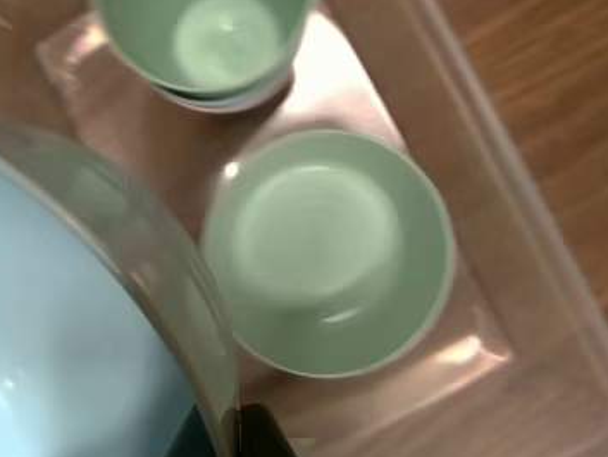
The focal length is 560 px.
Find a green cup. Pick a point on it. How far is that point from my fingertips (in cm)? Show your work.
Where the fingertips would meet: pixel (228, 424), depth ≈ 9.5 cm
Green cup: pixel (326, 238), depth ≈ 30.4 cm
Ahead = object depth - fingertip depth = 30.4 - 9.5 = 20.9 cm
Right of the fingertips ≈ 5.1 cm
Down from the fingertips ≈ -2.7 cm
Straight-line distance = √(ahead² + right² + down²) = √(20.9² + 5.1² + (-2.7)²) = 21.7 cm
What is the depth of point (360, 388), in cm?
32.5
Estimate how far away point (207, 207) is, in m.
0.32
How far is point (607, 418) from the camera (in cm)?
31.5
